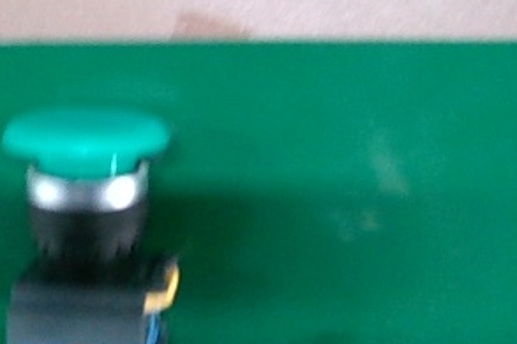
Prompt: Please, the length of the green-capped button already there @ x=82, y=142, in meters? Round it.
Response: 0.04 meters

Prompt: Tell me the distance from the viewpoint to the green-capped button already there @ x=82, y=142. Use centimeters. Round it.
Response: 16 centimeters

